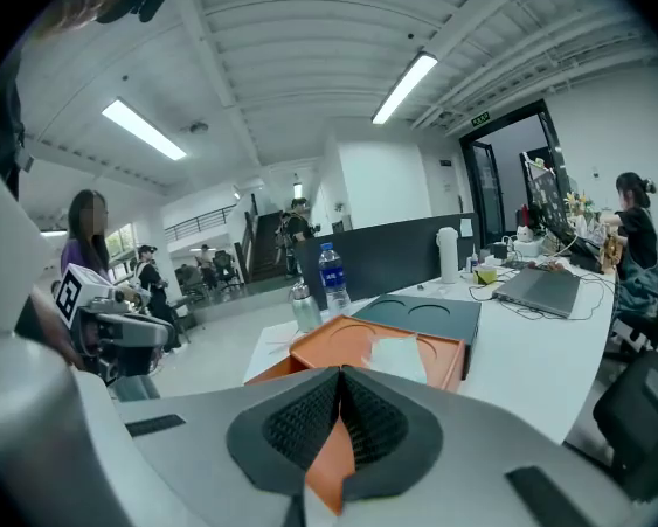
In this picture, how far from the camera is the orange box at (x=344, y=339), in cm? Maybe 28.7 cm.
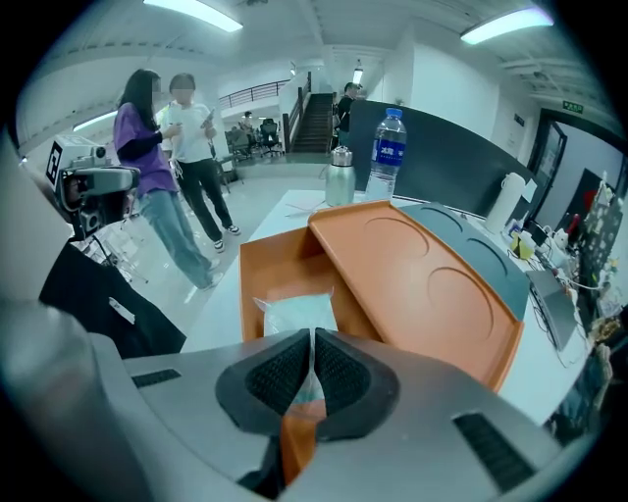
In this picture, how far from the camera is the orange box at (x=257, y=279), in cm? Maybe 19.8 cm.
